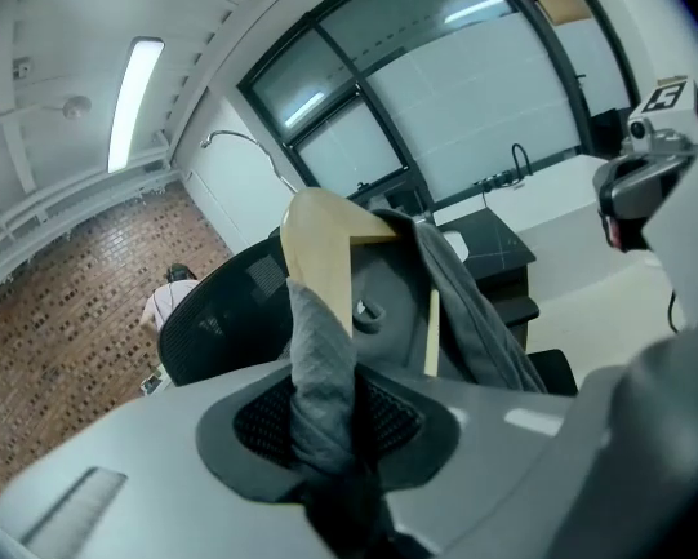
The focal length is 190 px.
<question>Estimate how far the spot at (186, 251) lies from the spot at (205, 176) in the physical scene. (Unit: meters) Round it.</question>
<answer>roughly 0.92 m</answer>
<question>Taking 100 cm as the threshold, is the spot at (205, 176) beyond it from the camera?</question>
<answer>yep</answer>
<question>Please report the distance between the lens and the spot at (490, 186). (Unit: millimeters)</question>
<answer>roughly 1360 mm</answer>
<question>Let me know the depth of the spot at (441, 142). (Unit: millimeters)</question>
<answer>roughly 1347 mm</answer>
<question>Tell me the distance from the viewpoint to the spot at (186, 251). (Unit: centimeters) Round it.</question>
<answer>roughly 182 cm</answer>
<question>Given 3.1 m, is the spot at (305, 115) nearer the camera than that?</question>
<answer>yep</answer>
